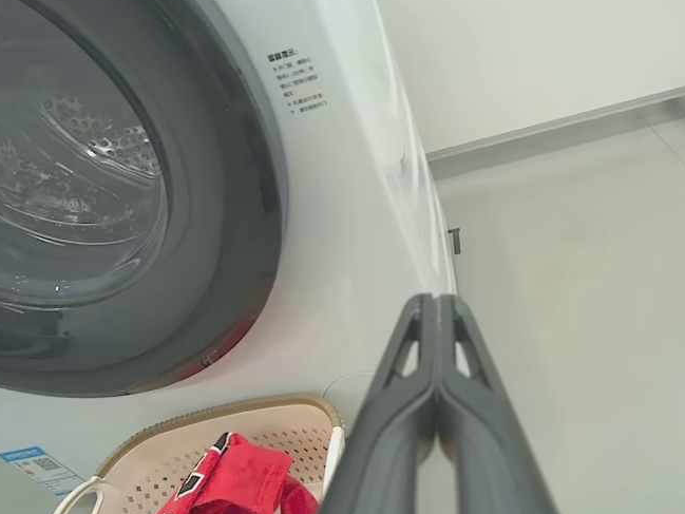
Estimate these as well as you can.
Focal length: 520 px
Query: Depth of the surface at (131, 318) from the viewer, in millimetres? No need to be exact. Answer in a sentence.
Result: That's 485 mm.
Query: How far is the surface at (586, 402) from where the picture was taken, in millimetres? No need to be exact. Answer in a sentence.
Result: The camera is 563 mm from the surface at (586, 402).
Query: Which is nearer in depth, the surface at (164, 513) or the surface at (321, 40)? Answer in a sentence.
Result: The surface at (321, 40) is closest.
